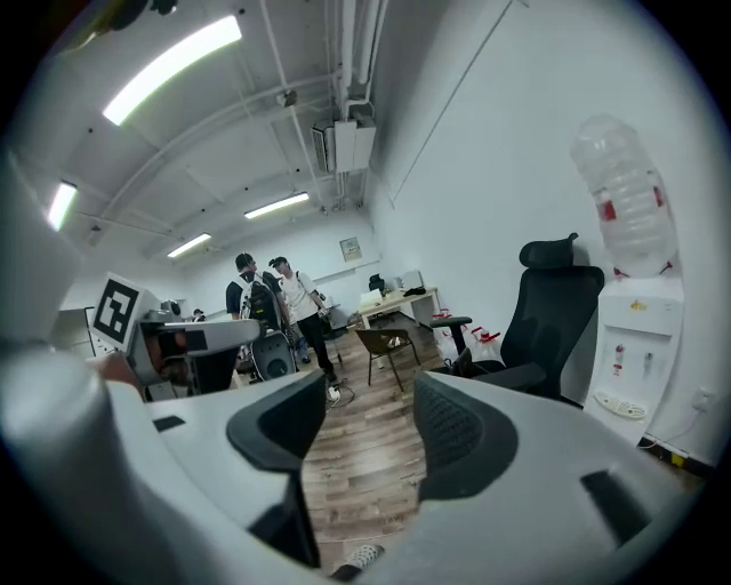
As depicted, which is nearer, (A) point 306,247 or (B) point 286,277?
(B) point 286,277

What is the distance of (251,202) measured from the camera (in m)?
3.02

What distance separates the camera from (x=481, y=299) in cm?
128.4

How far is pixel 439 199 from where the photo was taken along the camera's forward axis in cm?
143.5

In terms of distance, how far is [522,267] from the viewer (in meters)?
0.82

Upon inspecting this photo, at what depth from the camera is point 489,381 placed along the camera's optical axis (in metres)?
0.38

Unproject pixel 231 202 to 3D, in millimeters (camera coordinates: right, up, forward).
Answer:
(-2758, 1737, 2755)

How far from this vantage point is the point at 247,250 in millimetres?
4023

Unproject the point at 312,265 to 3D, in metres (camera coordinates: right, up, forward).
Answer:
(-1.373, 0.564, 4.233)

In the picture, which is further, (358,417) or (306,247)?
(306,247)

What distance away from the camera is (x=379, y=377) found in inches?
71.50

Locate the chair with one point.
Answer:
(554,309)

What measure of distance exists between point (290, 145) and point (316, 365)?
11.880ft

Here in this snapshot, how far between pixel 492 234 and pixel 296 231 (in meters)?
4.28

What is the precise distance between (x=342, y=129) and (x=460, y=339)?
94.52 inches

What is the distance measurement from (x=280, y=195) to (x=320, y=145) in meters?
1.86

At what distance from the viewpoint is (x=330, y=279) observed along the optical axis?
4320 mm
